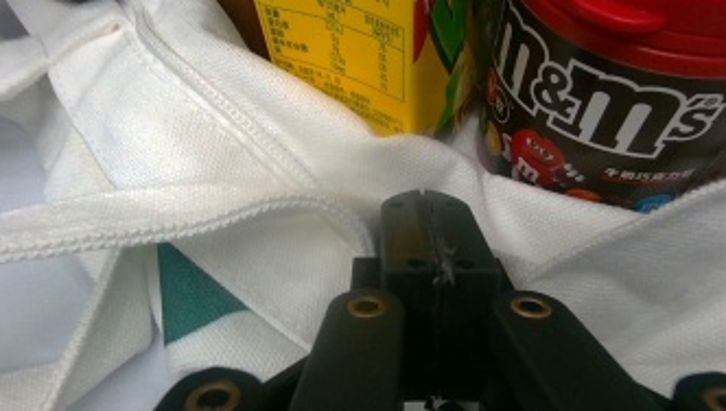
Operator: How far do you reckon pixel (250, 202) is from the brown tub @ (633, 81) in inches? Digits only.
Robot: 2.9
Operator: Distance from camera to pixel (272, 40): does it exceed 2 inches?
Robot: Yes
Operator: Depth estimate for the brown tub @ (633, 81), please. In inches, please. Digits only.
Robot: 3.4
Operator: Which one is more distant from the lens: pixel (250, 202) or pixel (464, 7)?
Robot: pixel (464, 7)
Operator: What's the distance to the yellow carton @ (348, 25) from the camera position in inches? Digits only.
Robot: 4.0
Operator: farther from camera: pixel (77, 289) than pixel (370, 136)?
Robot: Yes
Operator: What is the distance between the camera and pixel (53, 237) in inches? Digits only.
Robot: 2.9
